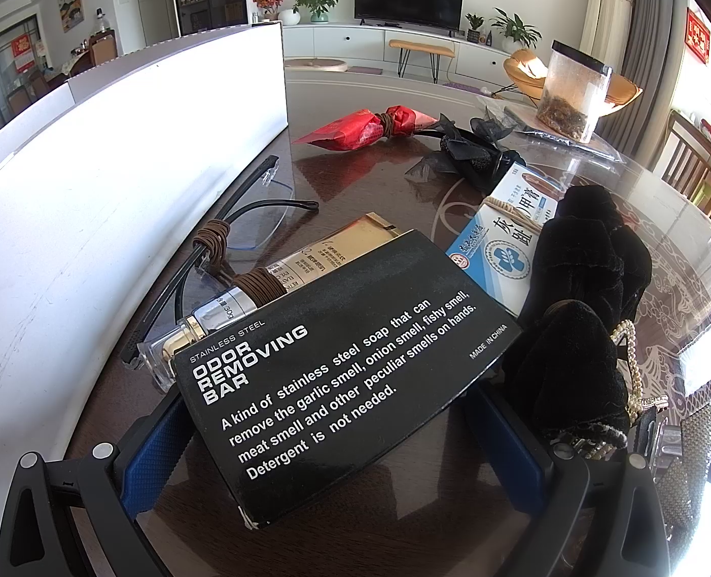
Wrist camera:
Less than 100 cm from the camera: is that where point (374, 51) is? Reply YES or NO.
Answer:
NO
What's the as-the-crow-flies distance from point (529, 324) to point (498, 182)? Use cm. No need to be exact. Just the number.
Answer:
12
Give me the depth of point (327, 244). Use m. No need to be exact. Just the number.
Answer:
0.14
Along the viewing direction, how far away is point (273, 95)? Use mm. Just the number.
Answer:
196
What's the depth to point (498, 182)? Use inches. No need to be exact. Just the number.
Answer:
7
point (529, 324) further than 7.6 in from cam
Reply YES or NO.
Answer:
NO
